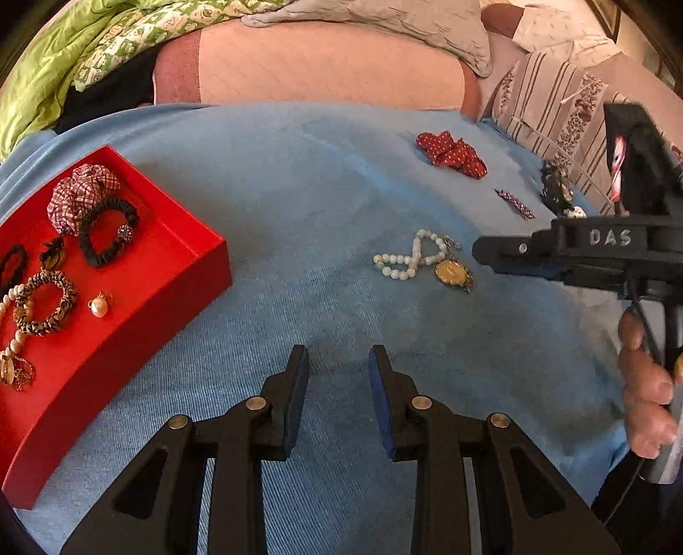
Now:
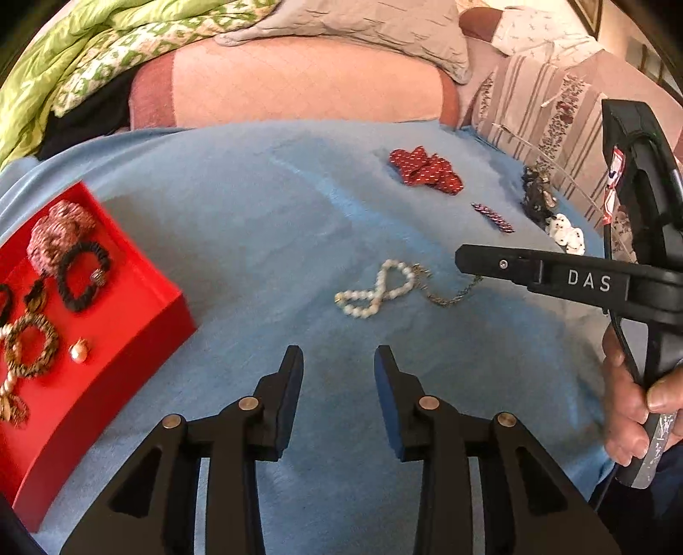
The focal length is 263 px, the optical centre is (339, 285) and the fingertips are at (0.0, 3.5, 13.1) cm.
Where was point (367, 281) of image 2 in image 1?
[403, 247]
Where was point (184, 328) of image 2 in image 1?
[222, 279]
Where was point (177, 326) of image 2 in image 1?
[214, 277]
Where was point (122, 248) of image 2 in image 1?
[151, 206]
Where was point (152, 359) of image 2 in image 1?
[184, 310]
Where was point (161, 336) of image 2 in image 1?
[197, 284]
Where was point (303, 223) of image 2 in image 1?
[336, 193]
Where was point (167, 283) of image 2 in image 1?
[208, 231]
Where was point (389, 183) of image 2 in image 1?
[417, 163]
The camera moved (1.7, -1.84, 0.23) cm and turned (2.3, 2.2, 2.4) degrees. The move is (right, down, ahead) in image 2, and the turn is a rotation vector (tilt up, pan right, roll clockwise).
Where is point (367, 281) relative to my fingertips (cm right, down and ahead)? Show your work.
Same point in image 1: (403, 247)
Lens distortion: small
Corrected for the turn = (403, 247) rotated by (-2.3, -2.2, -2.4) degrees = (391, 256)
Shift in y = 256 - 281 = -25 px
Pixels from centre = 256 - 285 = -29 px
Depth = (focal length * move down - pixels from centre * move ahead) / shift = (263 * (-1.84) - (-29) * 0.23) / (-25) = (-483.92 - (-6.67)) / (-25) = -477.25 / (-25) = 19.1 cm
Right of the camera = (x - centre x) * depth / focal length = (367 - 339) * 19.1 / 263 = 2.0 cm
Down from the camera = (y - centre y) * depth / focal length = (281 - 285) * 19.1 / 263 = -0.3 cm
Offset = (right, down, depth) - fingertips = (2.0, -0.3, 19.1) - (0.0, 3.5, 13.1) = (2.0, -3.8, 6.0) cm
If I closed now, would that point be between the fingertips? no
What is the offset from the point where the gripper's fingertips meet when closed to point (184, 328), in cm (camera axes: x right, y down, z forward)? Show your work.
Same point in image 1: (222, 279)
Lens distortion: too large to triangulate
Depth by eye: about 12.9 cm
Right of the camera: about -8.8 cm
Down from the camera: about 2.4 cm
Offset = (right, down, depth) - fingertips = (-8.8, 2.4, 12.9) - (0.0, 3.5, 13.1) = (-8.8, -1.1, -0.2) cm
If I closed now, would that point be between the fingertips? no
